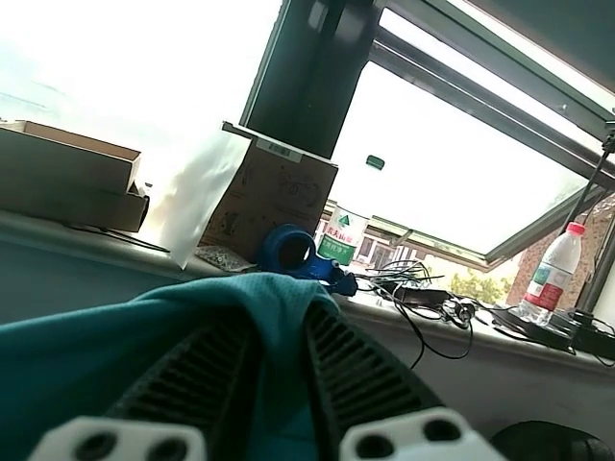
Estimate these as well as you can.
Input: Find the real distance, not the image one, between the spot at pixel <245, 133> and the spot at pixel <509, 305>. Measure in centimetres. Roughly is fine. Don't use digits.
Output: sixty-eight centimetres
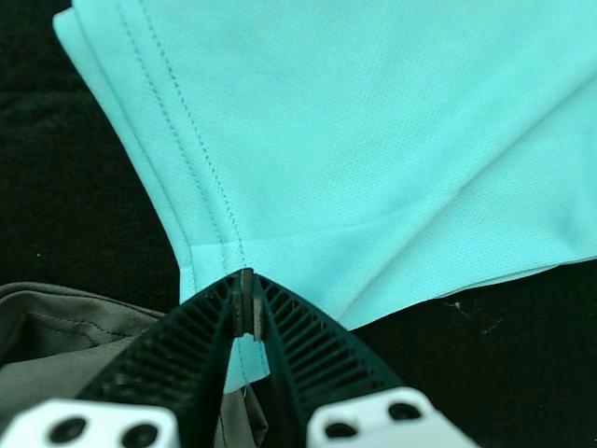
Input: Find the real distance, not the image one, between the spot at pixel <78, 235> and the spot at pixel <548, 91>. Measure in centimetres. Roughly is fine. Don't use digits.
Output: seventeen centimetres
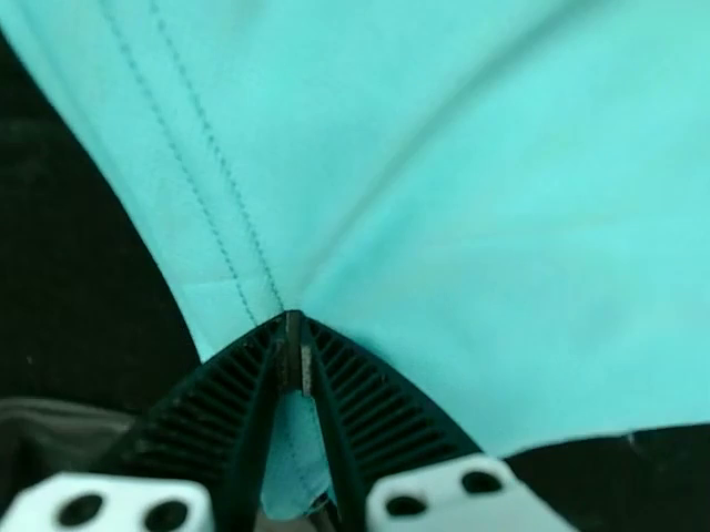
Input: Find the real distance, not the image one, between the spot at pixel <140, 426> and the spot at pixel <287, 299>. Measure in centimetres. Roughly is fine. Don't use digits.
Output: five centimetres
